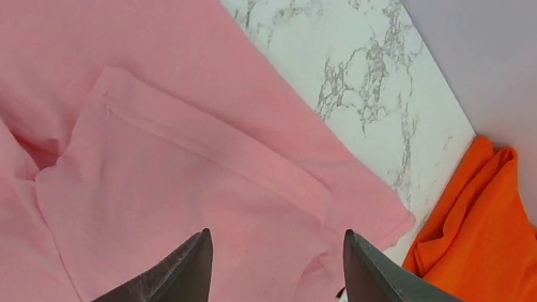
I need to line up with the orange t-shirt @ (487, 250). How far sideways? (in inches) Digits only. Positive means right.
+7.7
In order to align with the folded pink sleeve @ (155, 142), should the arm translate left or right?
left
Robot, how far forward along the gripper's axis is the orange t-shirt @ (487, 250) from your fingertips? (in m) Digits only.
0.125
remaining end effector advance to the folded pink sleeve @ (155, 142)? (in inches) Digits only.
3.6
